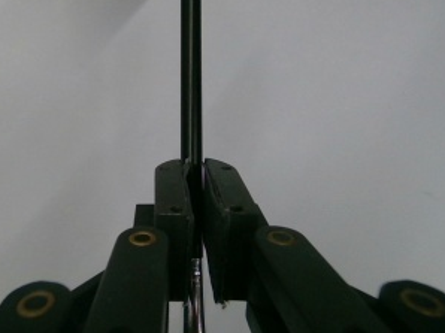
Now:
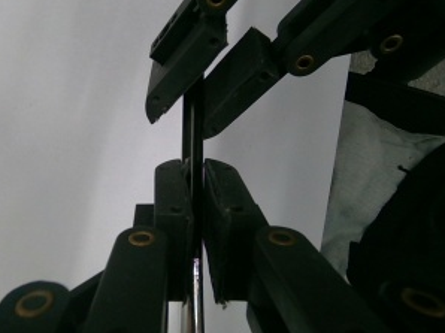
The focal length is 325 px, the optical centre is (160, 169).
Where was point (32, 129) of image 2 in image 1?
[269, 45]
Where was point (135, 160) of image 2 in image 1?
[367, 103]
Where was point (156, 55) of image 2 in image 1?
moved
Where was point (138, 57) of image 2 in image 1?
[391, 15]
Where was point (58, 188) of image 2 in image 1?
[281, 103]
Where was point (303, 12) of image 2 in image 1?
moved
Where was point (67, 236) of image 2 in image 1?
[279, 148]
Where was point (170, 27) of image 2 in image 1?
moved
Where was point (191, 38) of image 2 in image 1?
moved
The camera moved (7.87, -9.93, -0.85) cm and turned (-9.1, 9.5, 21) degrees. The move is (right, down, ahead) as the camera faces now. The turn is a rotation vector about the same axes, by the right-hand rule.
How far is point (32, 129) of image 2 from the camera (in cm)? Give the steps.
Same point in image 1: (269, 45)
Lens distortion: small
Without the rotation = (269, 45) rotated by (9.1, -9.5, -21) degrees = (156, -36)
Disparity in y = -36 - 129 = -165 px
Pixels from centre = -36 - 169 = -205 px
Depth = (focal length * move down - pixels from centre * move ahead) / disparity = (325 * (-9.93) - (-205) * (-0.85)) / (-165) = (-3227.25 - 174.25) / (-165) = -3401.5 / (-165) = 20.6 cm
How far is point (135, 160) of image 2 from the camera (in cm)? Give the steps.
Same point in image 1: (367, 103)
Lens distortion: small
Without the rotation = (367, 103) rotated by (9.1, -9.5, -21) degrees = (264, -5)
Disparity in y = -5 - 160 = -165 px
Pixels from centre = -5 - 169 = -174 px
Depth = (focal length * move down - pixels from centre * move ahead) / disparity = (325 * (-9.93) - (-174) * (-0.85)) / (-165) = (-3227.25 - 147.9) / (-165) = -3375.15 / (-165) = 20.5 cm
